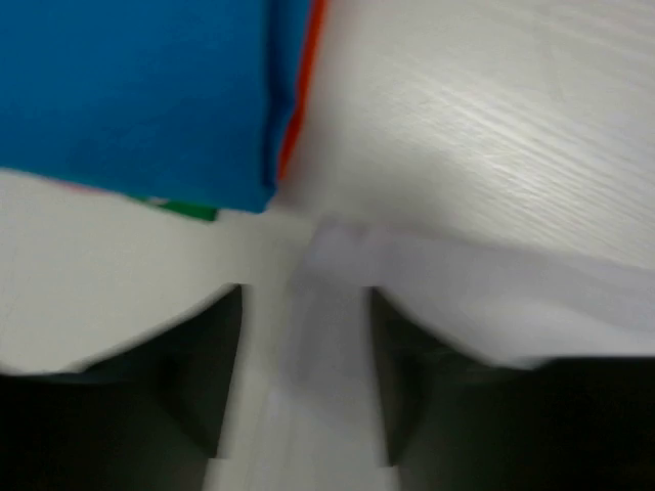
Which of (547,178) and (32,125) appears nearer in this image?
(32,125)

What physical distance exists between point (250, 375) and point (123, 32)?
0.612 feet

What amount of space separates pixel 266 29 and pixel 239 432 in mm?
224

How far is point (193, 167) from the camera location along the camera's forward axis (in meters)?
0.127

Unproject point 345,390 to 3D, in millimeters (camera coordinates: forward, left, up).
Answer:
(223, -14, -78)

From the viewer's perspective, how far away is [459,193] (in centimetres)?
18.9

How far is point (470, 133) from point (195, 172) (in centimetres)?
12.4

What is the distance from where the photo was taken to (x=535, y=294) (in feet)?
0.619

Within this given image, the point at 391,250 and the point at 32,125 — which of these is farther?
the point at 391,250

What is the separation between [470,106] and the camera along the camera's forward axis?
0.592 feet

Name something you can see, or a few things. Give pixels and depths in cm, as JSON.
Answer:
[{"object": "blue t-shirt", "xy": [134, 92], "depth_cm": 11.2}]

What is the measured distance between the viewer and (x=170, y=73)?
0.355ft

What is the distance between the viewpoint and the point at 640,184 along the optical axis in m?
0.170

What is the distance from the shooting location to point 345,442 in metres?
0.229

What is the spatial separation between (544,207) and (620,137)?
0.131 feet

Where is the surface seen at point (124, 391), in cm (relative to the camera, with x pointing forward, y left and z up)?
(5.7, 2.8, -2.0)

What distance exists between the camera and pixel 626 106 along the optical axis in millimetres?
166

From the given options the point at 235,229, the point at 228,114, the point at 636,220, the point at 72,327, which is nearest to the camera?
the point at 228,114
